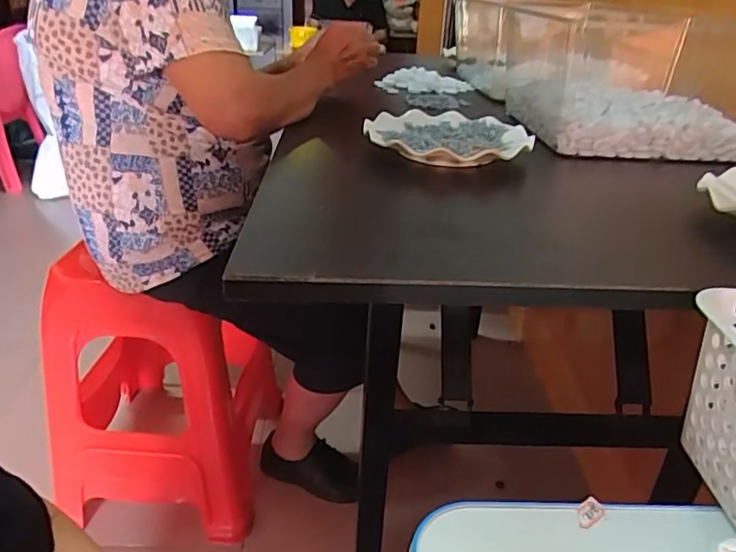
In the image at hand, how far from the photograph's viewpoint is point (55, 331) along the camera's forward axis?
89.3 cm

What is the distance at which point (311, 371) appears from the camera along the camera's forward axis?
0.95 meters

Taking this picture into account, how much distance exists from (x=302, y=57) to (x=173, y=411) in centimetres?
94.9

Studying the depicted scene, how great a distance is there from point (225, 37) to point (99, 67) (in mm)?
166

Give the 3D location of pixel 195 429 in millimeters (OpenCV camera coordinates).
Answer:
(-289, 257, 978)

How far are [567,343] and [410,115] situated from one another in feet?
3.65

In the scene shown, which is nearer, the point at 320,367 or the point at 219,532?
the point at 320,367

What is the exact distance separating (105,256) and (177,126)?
0.696ft

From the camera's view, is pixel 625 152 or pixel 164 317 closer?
pixel 625 152

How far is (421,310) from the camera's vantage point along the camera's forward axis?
1799 mm

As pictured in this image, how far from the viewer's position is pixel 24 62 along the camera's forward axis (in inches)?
86.13

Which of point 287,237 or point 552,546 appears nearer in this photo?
point 552,546

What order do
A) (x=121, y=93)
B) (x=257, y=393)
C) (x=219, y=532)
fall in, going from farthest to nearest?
(x=257, y=393)
(x=219, y=532)
(x=121, y=93)

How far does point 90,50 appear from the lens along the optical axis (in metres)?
0.69

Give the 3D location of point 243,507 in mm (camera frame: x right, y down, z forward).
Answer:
(-222, 414, 1039)

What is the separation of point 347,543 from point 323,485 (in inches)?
4.85

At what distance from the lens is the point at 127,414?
1.37m

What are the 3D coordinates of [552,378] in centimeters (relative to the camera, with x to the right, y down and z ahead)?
(51.9, 28.8, 164.4)

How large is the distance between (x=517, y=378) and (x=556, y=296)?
135.6 cm

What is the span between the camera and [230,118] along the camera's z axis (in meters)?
0.69

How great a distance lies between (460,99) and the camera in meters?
0.93

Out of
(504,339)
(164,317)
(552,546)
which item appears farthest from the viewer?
(504,339)

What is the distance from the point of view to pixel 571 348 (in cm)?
161.8
